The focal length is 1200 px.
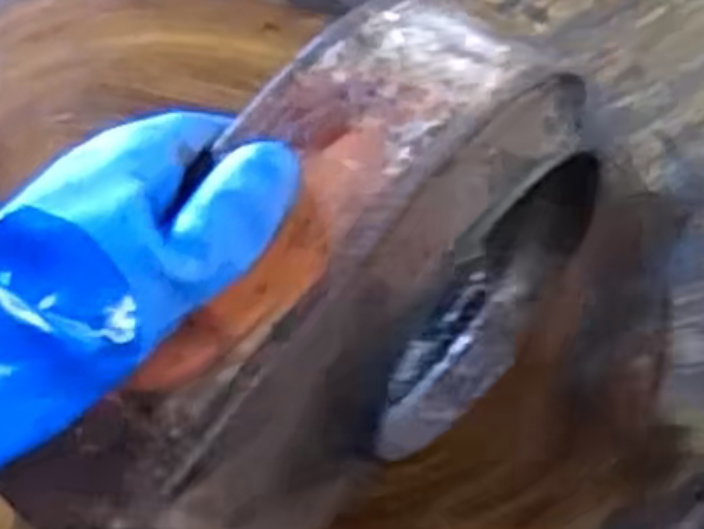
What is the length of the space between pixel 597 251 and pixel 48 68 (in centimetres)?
38.2

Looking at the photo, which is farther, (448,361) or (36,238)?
(448,361)

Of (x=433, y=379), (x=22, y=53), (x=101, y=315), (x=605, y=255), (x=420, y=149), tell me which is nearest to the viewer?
(x=101, y=315)

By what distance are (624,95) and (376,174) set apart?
0.354m

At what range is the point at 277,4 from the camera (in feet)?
2.740

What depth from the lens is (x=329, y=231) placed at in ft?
1.533

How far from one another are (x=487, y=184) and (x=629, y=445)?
0.228 meters

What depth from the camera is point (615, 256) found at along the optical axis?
2.350 feet

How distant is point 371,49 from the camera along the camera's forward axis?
50.8 centimetres

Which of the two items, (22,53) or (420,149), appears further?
(22,53)

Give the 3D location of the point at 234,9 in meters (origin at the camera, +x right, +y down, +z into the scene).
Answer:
(-0.081, -0.177, 0.835)

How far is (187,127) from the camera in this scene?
19.50 inches

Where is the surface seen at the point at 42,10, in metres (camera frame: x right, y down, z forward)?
(-0.212, -0.175, 0.842)

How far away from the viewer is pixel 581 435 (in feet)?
2.176

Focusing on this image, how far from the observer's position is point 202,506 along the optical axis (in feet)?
1.539

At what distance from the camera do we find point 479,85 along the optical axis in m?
0.498

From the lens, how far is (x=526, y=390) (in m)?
0.679

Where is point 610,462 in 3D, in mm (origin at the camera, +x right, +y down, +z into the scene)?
(141, 108, 653)

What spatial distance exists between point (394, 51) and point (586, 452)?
26.7 centimetres

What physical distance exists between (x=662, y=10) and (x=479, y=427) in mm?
339

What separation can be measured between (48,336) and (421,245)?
0.151m

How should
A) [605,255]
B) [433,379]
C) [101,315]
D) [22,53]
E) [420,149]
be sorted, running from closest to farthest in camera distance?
[101,315] < [420,149] < [433,379] < [605,255] < [22,53]

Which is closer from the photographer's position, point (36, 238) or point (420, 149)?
point (36, 238)
